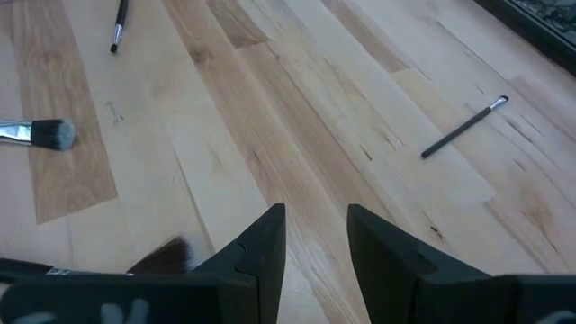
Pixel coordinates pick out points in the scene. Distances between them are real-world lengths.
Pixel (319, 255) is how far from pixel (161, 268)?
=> 0.096 m
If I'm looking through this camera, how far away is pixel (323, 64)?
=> 0.291 m
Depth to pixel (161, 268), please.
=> 0.167 m
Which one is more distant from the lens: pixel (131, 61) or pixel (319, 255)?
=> Pixel (131, 61)
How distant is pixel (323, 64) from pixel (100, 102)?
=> 0.200 m
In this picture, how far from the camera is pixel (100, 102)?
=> 0.229 m
